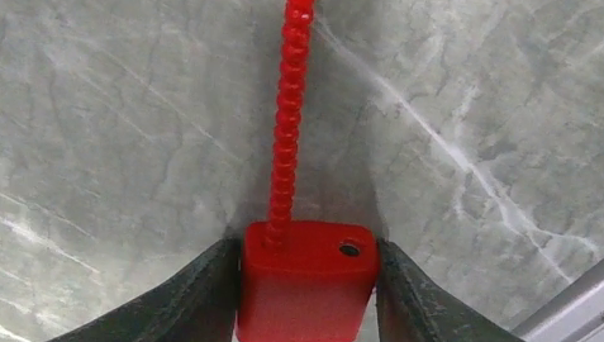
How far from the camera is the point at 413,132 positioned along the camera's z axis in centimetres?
12.6

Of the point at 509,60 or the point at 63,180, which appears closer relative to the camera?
the point at 509,60

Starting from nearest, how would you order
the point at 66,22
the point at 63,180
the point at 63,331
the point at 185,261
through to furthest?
the point at 66,22, the point at 63,180, the point at 185,261, the point at 63,331

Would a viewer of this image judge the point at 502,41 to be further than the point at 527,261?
No

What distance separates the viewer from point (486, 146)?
12.9 cm

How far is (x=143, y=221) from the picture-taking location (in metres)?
0.146

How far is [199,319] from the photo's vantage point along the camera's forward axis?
0.098 m

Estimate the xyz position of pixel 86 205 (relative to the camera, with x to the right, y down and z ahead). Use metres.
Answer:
(-0.055, 0.009, 0.142)

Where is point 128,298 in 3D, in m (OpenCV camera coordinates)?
(-0.052, 0.039, 0.168)

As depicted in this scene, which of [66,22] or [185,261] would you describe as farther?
[185,261]

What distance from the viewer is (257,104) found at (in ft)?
0.398

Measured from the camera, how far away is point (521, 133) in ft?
0.414

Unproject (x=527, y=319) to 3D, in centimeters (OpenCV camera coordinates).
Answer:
(7.5, 5.0, 17.7)

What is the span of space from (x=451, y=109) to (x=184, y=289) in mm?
69

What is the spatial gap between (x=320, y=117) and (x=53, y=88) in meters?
0.057

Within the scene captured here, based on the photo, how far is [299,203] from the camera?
0.142 metres

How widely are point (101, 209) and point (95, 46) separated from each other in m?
0.047

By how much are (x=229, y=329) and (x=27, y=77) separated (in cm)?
7.1

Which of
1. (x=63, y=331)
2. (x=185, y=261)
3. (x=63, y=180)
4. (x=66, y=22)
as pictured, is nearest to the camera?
(x=66, y=22)

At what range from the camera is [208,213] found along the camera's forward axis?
14.4 cm

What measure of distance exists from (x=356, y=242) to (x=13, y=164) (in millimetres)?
85

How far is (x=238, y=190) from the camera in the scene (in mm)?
138
